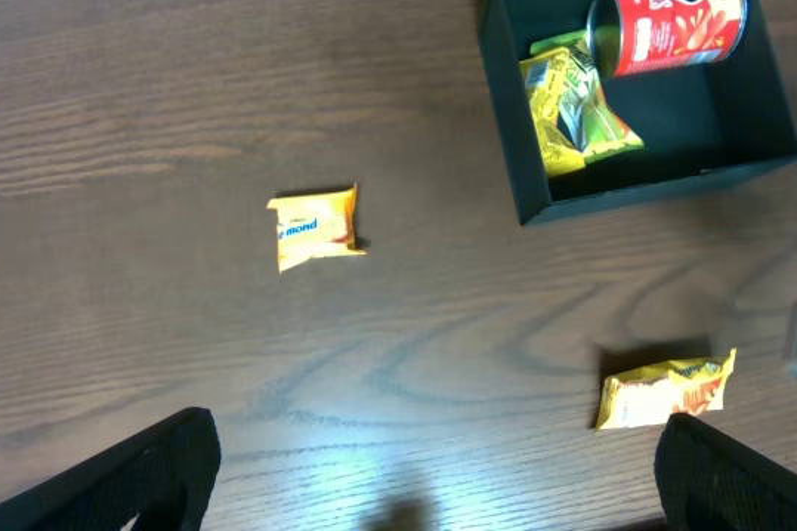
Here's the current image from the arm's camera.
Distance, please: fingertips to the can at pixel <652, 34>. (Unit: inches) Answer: about 15.1 inches
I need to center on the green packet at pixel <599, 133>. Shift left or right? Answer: right
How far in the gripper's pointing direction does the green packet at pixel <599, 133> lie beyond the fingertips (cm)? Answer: about 32.6 centimetres
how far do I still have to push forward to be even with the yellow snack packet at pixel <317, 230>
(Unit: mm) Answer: about 285 millimetres
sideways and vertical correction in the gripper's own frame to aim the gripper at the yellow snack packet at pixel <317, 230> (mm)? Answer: 93 millimetres left, 71 millimetres down
